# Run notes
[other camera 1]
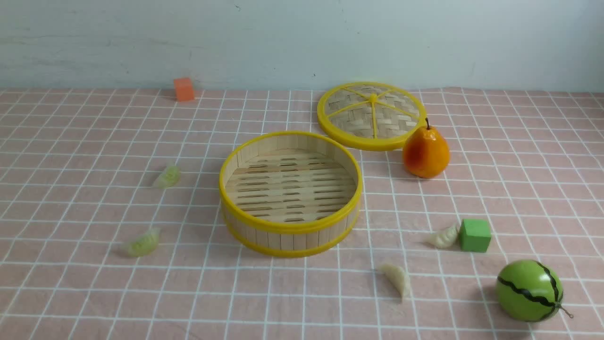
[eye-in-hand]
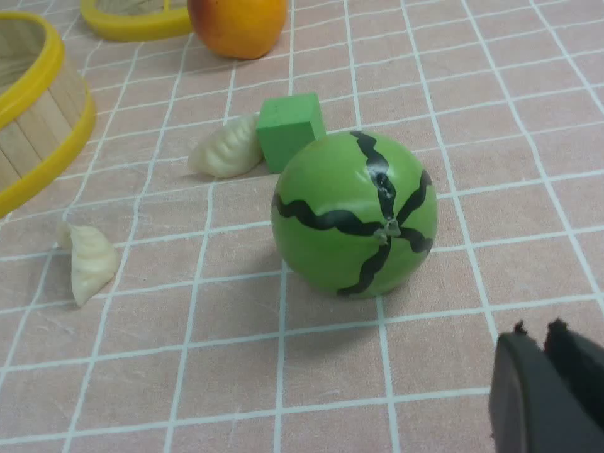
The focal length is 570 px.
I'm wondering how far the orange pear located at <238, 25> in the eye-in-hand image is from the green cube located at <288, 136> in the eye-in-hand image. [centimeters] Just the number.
15
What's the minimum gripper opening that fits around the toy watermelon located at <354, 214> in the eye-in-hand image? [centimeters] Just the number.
7
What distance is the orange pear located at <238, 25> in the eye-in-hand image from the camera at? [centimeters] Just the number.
46
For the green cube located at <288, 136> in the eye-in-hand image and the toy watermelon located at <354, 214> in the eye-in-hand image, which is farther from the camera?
green cube
